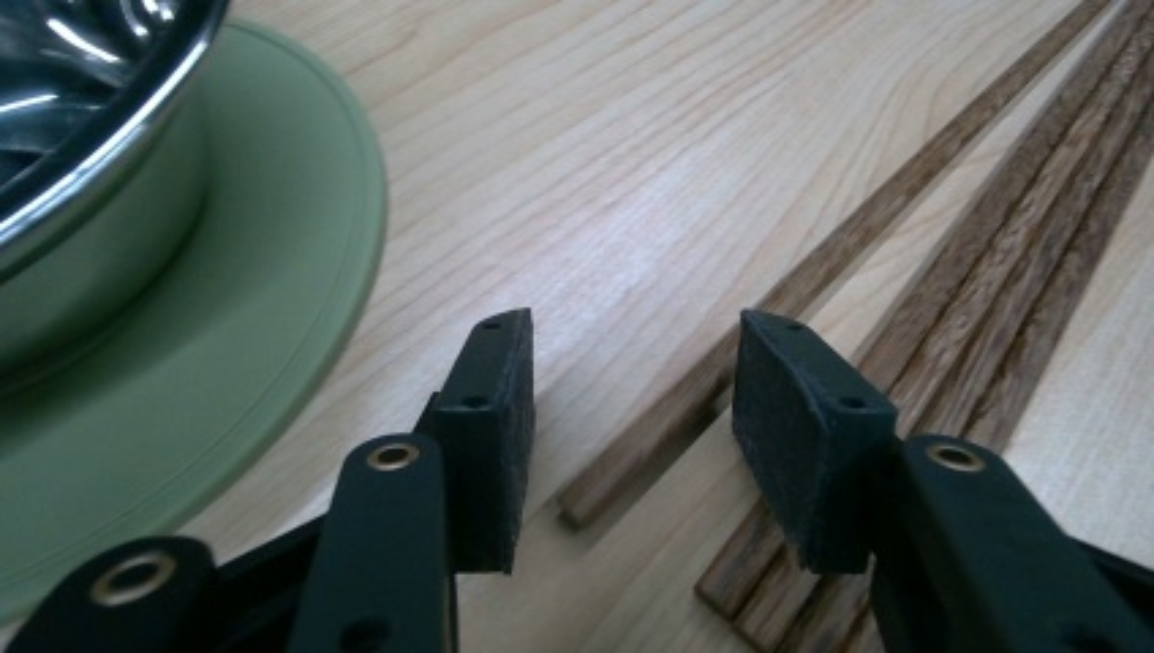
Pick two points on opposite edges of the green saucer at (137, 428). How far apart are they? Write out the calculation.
Real size ≈ 12.1 cm
Opposite edges: (34, 603), (345, 85)
Size in pixels = sqrt((345 - 34)^2 + (603 - 85)^2) = 604 px
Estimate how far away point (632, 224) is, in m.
0.133
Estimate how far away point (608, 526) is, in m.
0.102
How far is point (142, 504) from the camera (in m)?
0.099
